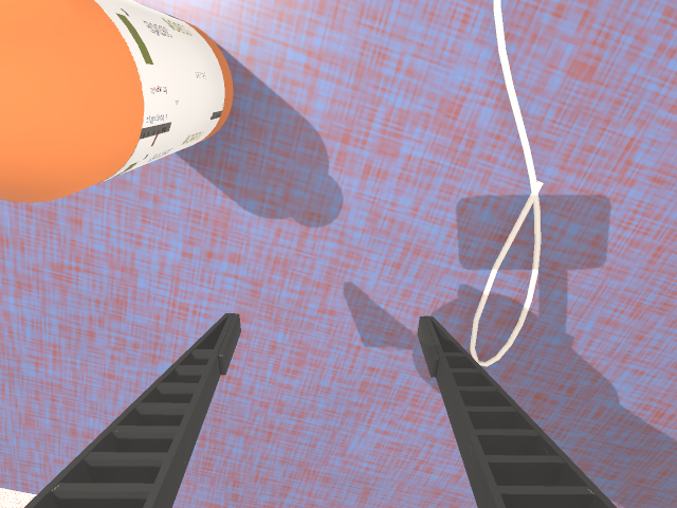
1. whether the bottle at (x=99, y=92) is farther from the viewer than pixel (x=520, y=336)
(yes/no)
No.
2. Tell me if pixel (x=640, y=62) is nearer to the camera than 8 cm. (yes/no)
No.
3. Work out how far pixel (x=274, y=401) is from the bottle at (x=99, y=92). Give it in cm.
~23.3 cm.
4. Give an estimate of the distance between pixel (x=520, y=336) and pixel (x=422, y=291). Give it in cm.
~7.3 cm.
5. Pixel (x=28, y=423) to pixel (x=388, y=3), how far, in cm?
~36.5 cm.
